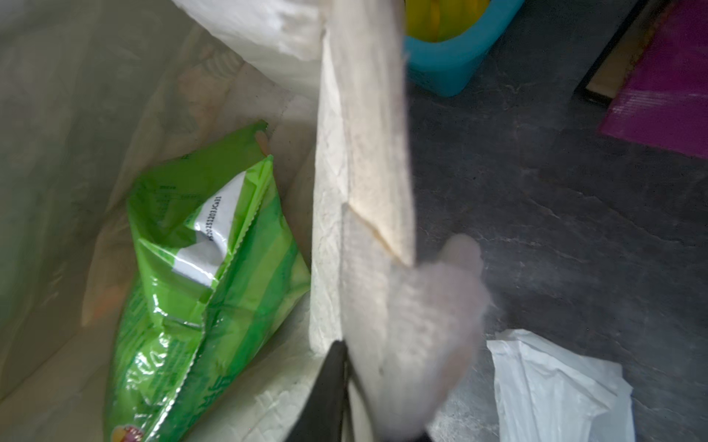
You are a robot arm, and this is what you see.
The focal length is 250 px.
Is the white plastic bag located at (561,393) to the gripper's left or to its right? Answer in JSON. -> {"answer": "right"}
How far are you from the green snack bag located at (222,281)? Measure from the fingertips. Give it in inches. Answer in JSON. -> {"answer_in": 3.0}
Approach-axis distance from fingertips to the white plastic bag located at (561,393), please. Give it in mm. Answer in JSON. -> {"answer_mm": 18}
